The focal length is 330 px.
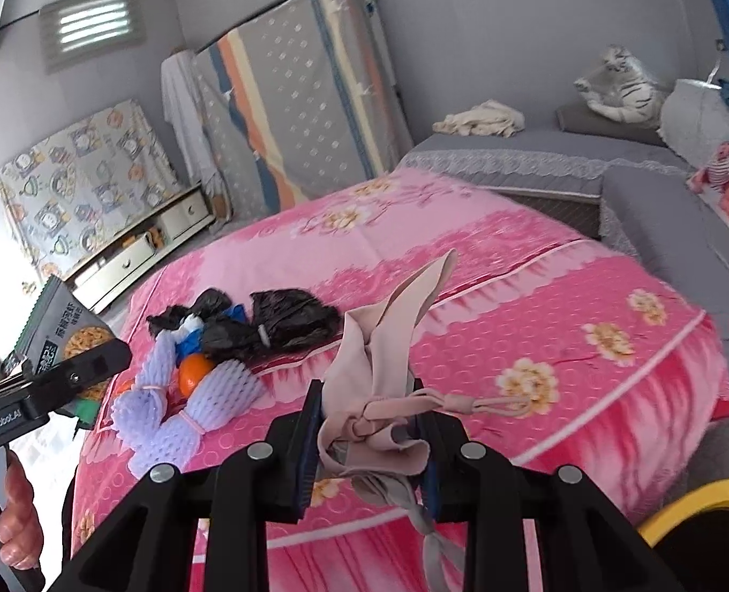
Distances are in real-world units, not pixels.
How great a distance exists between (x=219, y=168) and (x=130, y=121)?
1.037m

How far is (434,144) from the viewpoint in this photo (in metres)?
1.518

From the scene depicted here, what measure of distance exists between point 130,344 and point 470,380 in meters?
0.485

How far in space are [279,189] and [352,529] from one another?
251.5 centimetres

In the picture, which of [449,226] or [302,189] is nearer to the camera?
[449,226]

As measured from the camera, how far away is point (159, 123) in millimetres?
2367

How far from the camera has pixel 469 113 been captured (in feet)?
5.258

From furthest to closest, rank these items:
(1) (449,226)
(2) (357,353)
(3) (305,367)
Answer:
(1) (449,226)
(3) (305,367)
(2) (357,353)

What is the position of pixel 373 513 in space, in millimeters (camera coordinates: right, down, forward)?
(5, 135, 172)

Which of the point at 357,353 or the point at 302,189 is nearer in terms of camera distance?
the point at 357,353

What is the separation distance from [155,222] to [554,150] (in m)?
2.965

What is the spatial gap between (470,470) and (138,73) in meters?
3.619

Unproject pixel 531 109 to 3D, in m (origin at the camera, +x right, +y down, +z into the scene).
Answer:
(1.095, -1.241, 1.712)

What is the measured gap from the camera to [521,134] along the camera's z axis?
1.498 metres

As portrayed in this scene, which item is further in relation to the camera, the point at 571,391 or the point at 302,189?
the point at 302,189

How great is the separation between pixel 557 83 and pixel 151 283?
7.718ft

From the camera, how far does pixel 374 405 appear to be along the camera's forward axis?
0.092m

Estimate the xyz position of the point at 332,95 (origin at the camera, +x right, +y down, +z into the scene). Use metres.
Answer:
(-0.200, -1.259, 1.785)

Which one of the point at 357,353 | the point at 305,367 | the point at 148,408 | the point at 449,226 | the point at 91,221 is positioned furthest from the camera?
the point at 91,221

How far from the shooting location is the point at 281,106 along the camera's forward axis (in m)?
1.960

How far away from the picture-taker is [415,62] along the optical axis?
72.74 inches

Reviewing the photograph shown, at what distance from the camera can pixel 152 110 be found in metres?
2.261

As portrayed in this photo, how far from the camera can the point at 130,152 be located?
2.141 metres
